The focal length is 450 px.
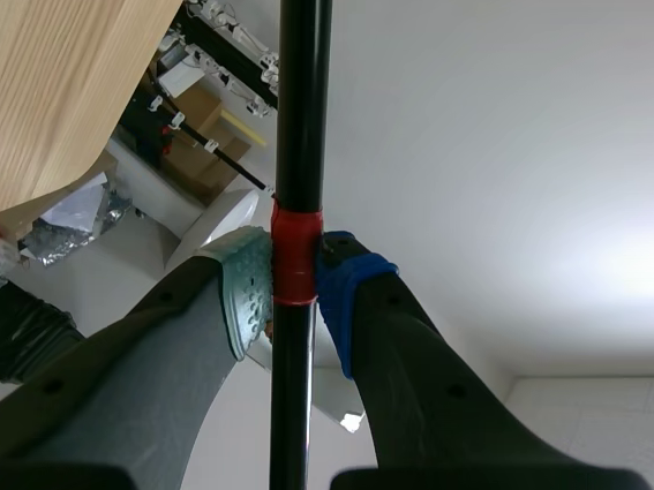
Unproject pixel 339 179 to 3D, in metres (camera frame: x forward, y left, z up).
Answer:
(2.129, -0.060, 0.311)

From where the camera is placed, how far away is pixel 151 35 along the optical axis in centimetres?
36.8

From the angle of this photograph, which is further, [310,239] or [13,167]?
[13,167]

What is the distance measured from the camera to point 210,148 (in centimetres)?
159.8

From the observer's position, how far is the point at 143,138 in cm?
207.9

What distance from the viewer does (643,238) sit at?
1.377m

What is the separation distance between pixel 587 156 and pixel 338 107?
0.894m

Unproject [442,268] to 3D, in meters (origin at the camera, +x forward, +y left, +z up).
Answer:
(2.195, -0.562, -0.112)

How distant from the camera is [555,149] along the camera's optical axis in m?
1.316

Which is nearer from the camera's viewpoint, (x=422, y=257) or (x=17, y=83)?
(x=17, y=83)

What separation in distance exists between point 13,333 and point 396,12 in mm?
1796

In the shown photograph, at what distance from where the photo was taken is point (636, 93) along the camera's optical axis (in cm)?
106.7

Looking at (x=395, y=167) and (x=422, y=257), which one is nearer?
(x=395, y=167)

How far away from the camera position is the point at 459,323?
99.68 inches

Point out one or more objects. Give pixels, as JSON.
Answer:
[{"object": "rod", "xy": [303, 98]}]

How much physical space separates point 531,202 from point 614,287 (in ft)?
1.520

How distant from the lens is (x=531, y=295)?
194.8 cm

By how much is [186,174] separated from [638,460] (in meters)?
2.249
